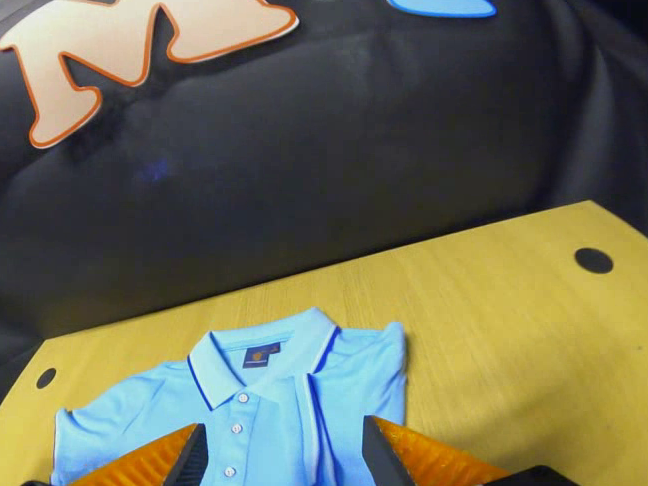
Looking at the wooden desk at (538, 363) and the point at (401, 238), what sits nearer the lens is the wooden desk at (538, 363).
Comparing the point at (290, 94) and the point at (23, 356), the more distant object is the point at (23, 356).
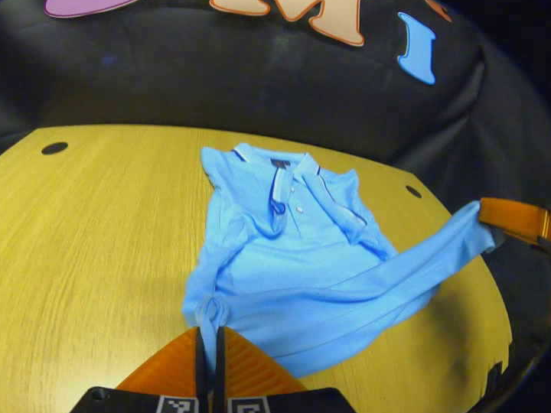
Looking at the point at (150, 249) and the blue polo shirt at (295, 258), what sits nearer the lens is the point at (150, 249).
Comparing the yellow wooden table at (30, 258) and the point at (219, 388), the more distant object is the yellow wooden table at (30, 258).
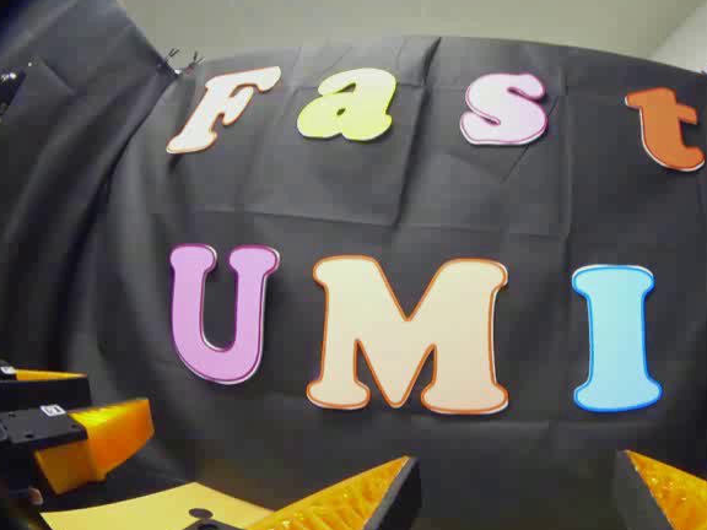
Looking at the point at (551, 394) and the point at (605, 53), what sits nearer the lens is the point at (551, 394).
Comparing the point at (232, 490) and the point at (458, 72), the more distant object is the point at (458, 72).
